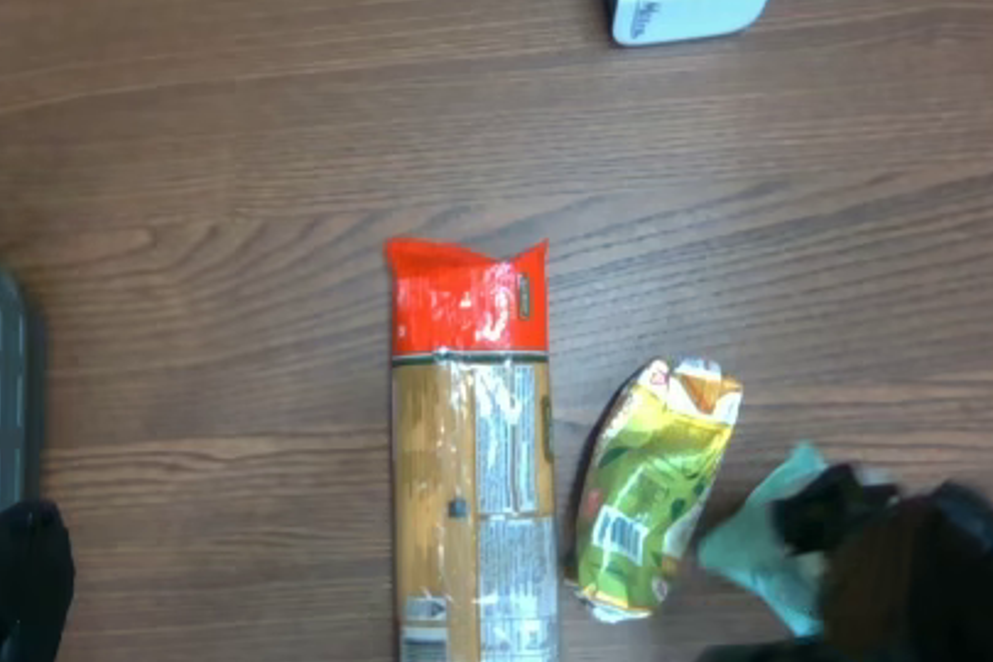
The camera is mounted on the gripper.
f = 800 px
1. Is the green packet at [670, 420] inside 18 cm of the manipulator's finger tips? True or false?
false
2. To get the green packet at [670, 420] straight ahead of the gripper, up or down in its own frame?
down
